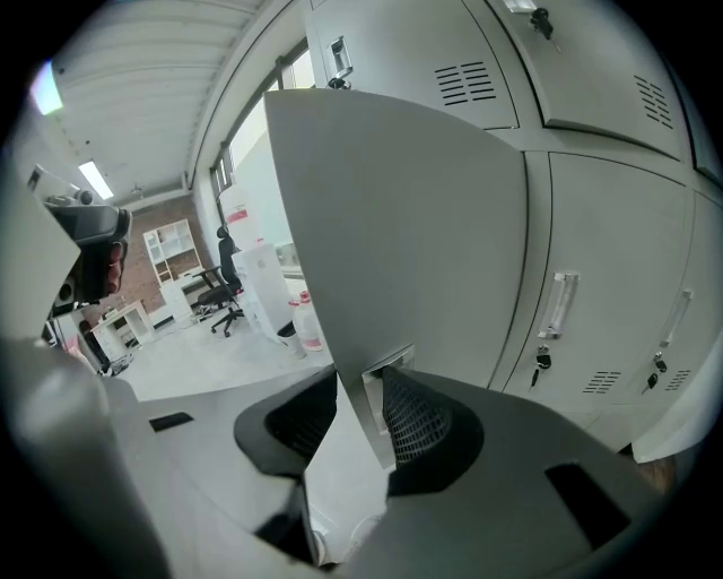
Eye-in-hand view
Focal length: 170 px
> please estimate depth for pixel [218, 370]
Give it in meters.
Depth: 1.187 m.
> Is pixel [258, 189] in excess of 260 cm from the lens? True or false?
False
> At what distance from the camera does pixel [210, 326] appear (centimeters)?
The depth is 195.9 cm.
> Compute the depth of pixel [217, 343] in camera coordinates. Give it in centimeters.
Depth: 156.6 cm.
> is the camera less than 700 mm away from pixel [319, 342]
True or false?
False
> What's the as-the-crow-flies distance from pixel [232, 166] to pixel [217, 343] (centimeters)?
I'd say 246.7 cm.
